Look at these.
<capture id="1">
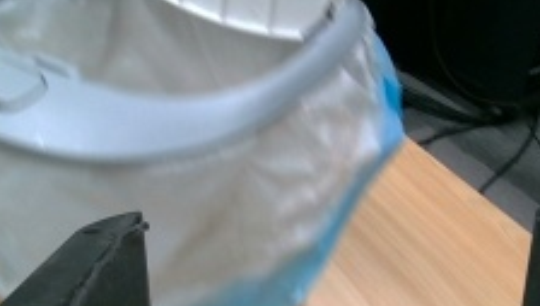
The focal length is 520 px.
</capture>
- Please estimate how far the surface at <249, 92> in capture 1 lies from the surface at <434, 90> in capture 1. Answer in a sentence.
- I get 170.8 cm.
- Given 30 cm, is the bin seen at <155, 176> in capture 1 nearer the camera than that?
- Yes
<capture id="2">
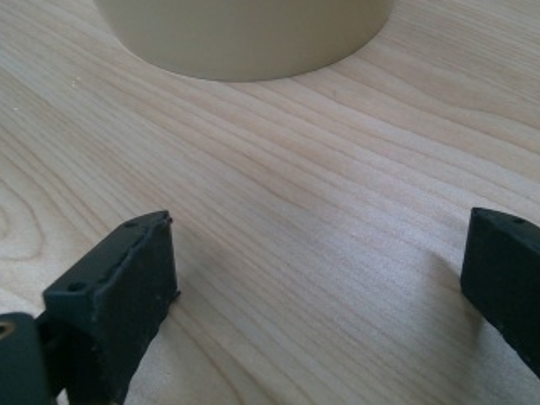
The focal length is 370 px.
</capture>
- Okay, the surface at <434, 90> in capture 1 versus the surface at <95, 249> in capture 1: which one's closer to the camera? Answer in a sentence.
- The surface at <95, 249> in capture 1 sits closer.
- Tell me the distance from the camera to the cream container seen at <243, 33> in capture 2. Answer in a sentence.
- I'd say 12.1 cm.
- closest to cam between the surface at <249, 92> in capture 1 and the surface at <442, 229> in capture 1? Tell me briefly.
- The surface at <249, 92> in capture 1, I think.
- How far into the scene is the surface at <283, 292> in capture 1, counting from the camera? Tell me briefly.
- 24.5 cm or so.
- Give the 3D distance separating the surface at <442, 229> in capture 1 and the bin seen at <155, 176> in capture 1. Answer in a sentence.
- It comes to 37.0 cm.
